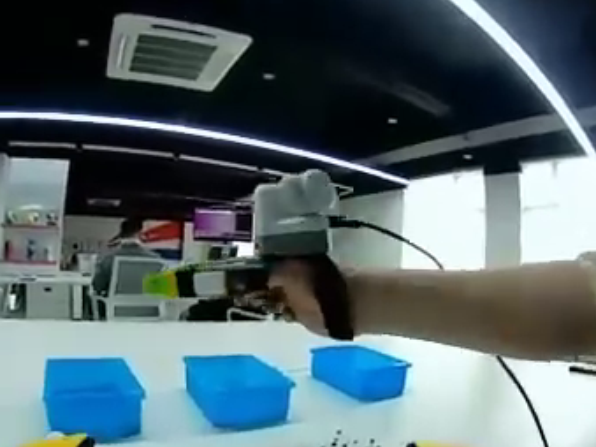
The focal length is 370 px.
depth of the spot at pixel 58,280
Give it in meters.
2.68
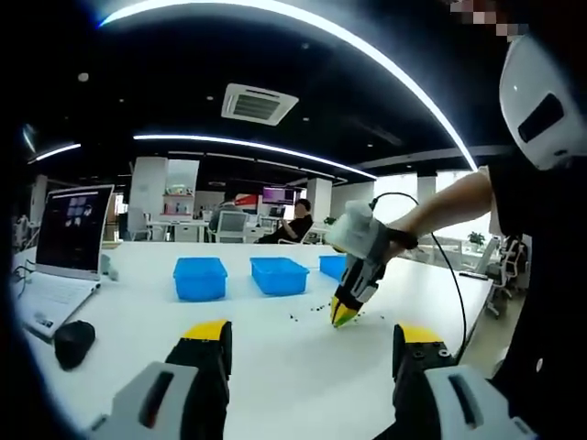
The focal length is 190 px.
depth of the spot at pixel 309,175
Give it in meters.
5.19
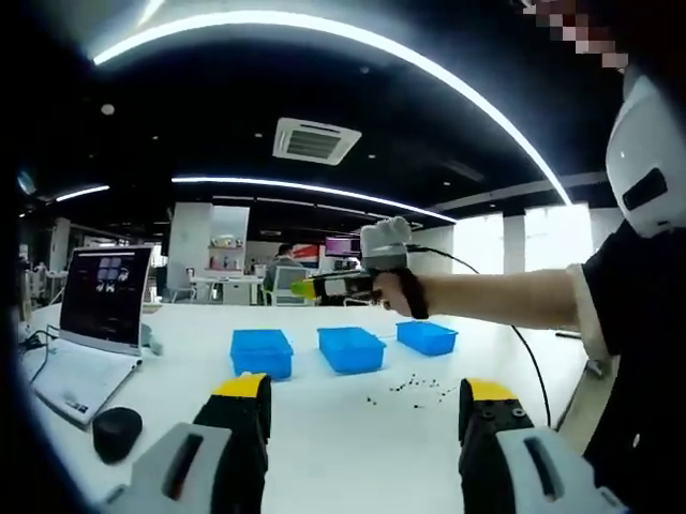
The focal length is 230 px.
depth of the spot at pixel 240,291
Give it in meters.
2.93
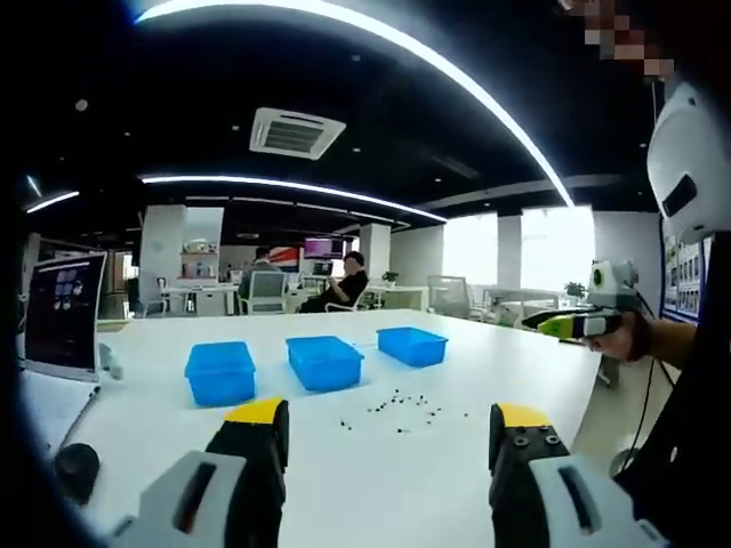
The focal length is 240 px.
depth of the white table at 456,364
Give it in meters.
0.54
